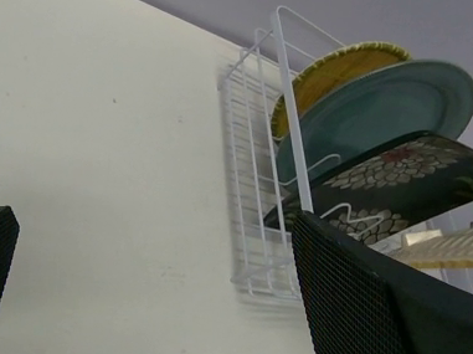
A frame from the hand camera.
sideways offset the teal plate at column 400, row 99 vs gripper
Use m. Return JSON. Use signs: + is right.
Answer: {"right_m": 0.239}
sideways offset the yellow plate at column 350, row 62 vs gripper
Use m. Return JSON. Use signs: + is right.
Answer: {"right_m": 0.192}
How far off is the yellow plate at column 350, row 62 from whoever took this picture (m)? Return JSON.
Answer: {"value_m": 0.514}
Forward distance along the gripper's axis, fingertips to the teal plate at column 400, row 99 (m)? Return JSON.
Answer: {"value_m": 0.287}
